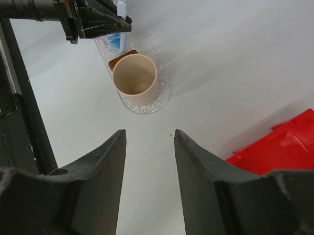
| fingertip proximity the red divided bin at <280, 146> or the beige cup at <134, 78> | the beige cup |
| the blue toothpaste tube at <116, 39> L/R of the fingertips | left |
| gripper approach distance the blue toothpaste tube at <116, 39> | 31.8 centimetres |
